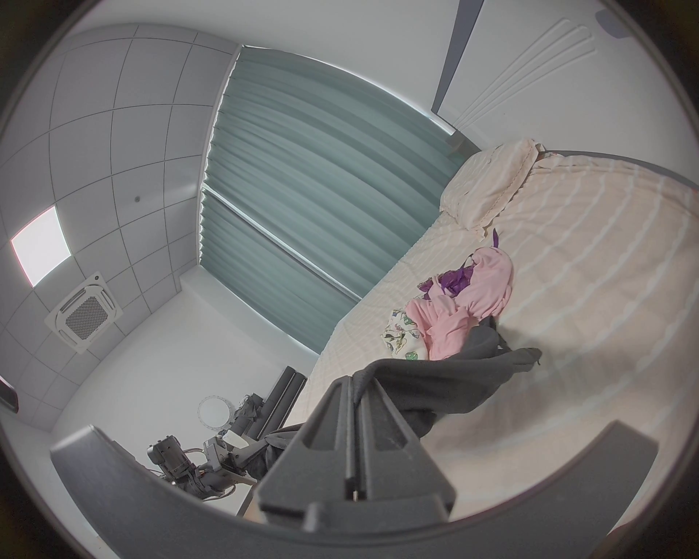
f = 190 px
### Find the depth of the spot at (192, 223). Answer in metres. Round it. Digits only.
2.27

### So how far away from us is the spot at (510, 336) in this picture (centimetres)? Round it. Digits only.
29

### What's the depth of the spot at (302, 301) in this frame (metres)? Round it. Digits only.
2.54

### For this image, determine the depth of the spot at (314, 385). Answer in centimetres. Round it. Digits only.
125

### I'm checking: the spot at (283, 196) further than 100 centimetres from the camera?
yes

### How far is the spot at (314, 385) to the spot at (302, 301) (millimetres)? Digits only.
1431

